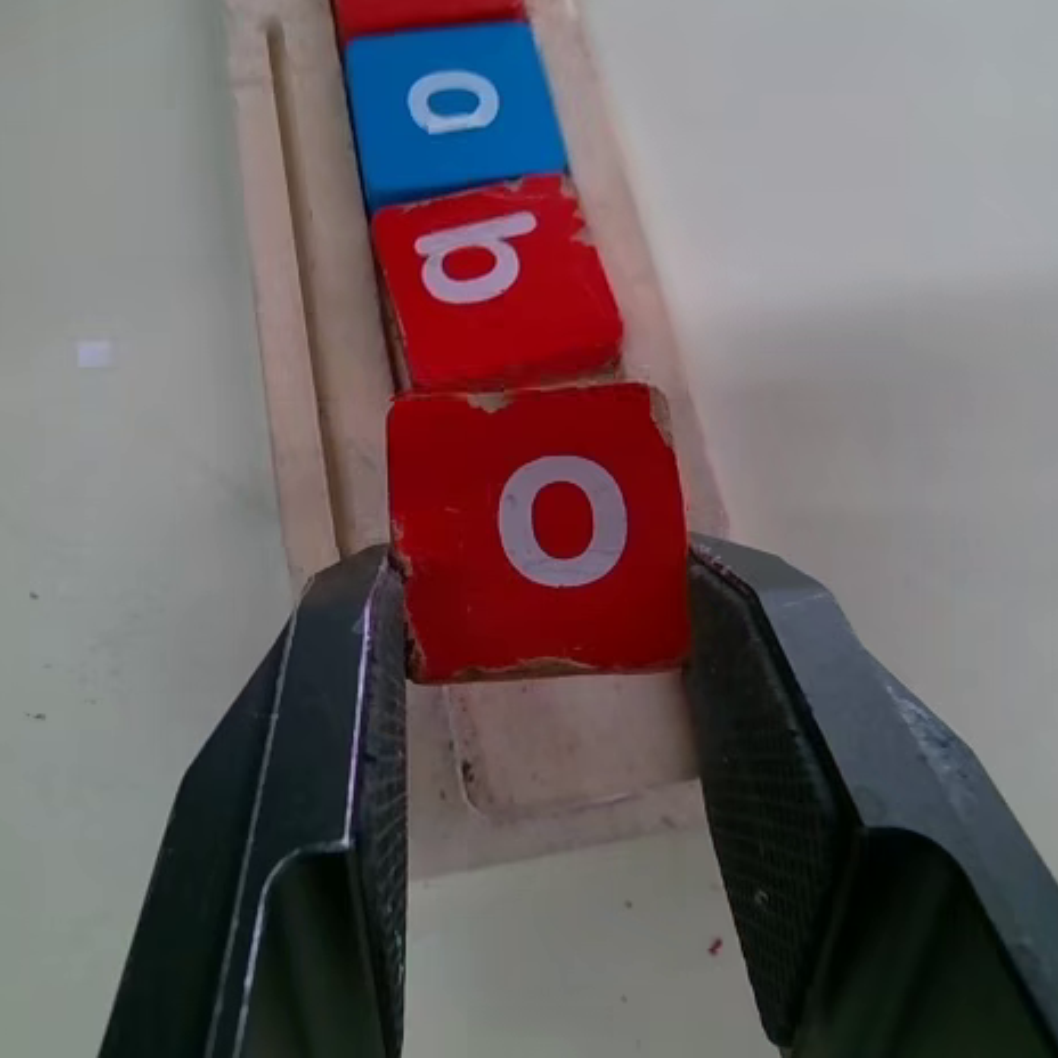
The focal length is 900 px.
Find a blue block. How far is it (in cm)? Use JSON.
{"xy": [450, 101], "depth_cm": 14.3}
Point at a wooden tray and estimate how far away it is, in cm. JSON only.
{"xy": [555, 762], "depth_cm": 11.1}
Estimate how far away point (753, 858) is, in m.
0.07
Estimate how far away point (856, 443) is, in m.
0.13
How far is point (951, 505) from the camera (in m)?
0.13
